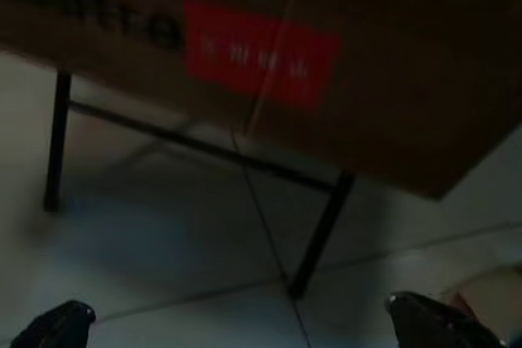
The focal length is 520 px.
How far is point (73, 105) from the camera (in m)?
0.736
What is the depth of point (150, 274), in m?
0.807
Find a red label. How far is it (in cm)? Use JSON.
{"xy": [260, 54], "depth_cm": 34.9}
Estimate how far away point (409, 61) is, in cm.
31.1
